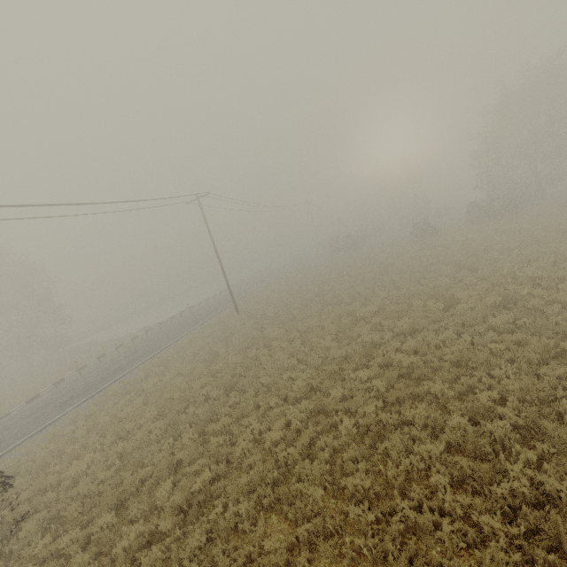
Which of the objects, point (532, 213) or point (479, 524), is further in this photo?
point (532, 213)

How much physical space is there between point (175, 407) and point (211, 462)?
4920mm

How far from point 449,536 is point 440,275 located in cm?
1709

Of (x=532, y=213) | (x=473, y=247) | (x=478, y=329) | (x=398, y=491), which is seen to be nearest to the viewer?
(x=398, y=491)

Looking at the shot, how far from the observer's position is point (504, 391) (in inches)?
303

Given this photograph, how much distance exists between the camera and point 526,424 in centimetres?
656

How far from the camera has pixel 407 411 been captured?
8148 mm

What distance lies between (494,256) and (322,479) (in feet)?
62.1

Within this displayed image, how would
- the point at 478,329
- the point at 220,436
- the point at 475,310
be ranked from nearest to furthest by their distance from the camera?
the point at 220,436, the point at 478,329, the point at 475,310

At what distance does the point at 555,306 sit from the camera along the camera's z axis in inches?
415

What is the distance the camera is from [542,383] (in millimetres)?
7250

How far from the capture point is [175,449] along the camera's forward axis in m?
10.1

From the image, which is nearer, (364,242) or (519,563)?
(519,563)

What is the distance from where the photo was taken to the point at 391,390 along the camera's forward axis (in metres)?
9.11

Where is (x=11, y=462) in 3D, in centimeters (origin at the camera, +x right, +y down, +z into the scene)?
(-1203, 791, 1256)

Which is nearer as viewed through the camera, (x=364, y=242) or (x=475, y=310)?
(x=475, y=310)

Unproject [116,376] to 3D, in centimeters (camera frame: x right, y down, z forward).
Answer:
(-1232, 690, 2092)

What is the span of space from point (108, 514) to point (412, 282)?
63.8 feet

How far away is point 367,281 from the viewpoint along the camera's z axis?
2395cm
